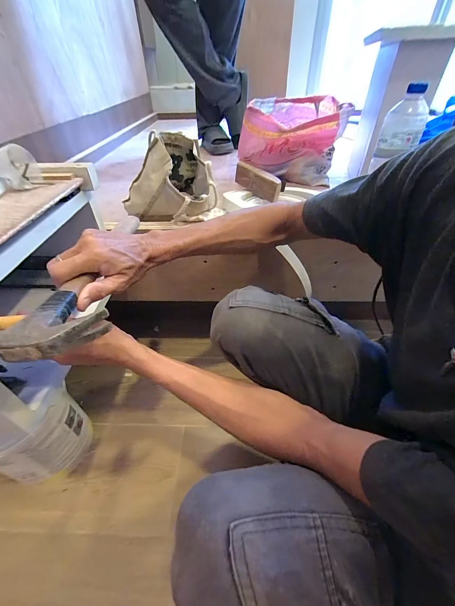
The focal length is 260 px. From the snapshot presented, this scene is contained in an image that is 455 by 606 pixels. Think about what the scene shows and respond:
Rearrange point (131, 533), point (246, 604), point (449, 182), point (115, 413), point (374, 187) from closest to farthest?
point (246, 604)
point (449, 182)
point (374, 187)
point (131, 533)
point (115, 413)

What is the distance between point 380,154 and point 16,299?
813 millimetres

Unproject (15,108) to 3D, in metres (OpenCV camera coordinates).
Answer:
(-0.595, -0.548, 0.727)

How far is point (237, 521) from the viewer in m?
0.202

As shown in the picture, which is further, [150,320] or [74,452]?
[150,320]

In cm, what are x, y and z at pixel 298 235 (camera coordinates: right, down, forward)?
(12.2, -11.7, 44.4)

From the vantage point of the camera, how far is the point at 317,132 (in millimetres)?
758

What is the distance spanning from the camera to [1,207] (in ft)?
1.109

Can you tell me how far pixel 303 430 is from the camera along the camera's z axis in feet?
0.958

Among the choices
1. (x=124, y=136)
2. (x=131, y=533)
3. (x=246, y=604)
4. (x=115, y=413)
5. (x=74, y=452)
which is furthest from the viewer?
(x=124, y=136)

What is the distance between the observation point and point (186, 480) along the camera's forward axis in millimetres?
566

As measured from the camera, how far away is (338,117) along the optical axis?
2.396 ft

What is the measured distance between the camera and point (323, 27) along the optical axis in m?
1.945

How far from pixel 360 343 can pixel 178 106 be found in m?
2.316

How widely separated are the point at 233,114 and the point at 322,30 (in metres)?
1.521

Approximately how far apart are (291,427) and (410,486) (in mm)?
122

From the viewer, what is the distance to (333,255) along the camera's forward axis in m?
0.579

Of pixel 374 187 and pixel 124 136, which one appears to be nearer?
pixel 374 187

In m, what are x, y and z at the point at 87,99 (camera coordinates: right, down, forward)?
(-0.589, -0.853, 1.084)

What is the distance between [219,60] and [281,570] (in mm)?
1339

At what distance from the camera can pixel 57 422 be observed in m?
0.512

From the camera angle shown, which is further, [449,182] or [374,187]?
[374,187]

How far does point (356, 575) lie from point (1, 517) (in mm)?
677
